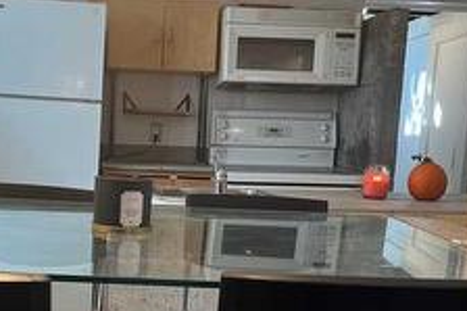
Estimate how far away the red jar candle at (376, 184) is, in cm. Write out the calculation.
Endpoints: (376, 164), (376, 199)
Physical size ≈ 15.5 cm
Size in pixels = 199 - 164 = 35 px
Focal length ≈ 740 px
Depth = focal length × physical size / size in pixels = 740 × 15.5 / 35 = 327.7 cm
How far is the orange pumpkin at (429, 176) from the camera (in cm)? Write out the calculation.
Endpoints: (426, 155), (426, 202)
Physical size ≈ 20.0 cm
Size in pixels = 202 - 155 = 47 px
Depth = focal length × physical size / size in pixels = 740 × 20.0 / 47 = 314.9 cm
